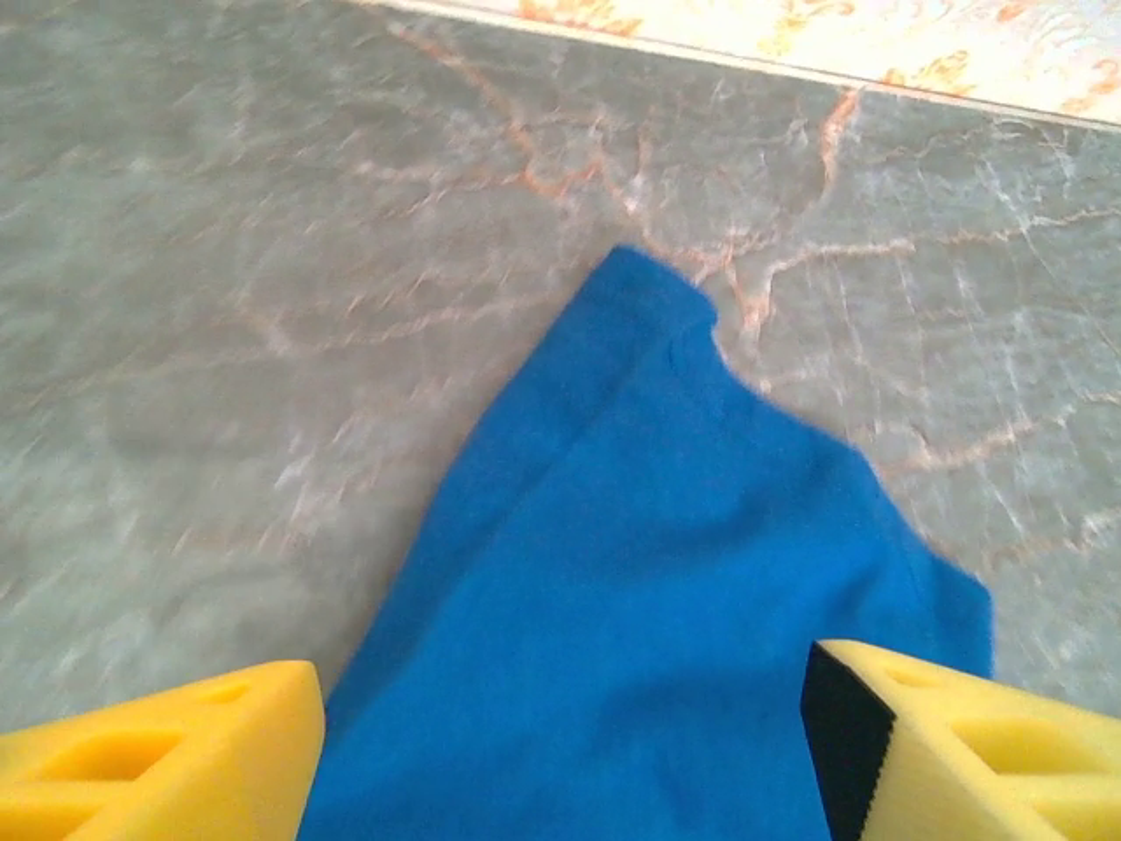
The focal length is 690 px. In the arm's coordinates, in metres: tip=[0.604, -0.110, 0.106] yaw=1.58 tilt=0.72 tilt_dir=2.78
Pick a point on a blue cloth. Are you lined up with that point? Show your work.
Blue cloth: at (578, 666)
Where the gripper would land if lowered vertically: (470, 634)
Gap right in the image ≈ 0.027 m
Gap up in the image ≈ -0.008 m
Image right, in the arm's axes = (cos(yaw), sin(yaw)) = (cos(1.58), sin(1.58)) = (-0.009, 1.000)
Image up, in the arm's axes = (-sin(yaw), cos(yaw)) = (-1.000, -0.009)
Move = gap right · image right + gap up · image up = 0.027 · (-0.009, 1.000) + (-0.008) · (-1.000, -0.009) = (0.008, 0.027) m
Target = tip + move = (0.604, -0.110) + (0.008, 0.027) = (0.612, -0.083) m
Distance to move = √(0.008² + 0.027²) = 0.028 m
Lined up (within 0.02 m)? 0.028 ≥ 0.02, so no
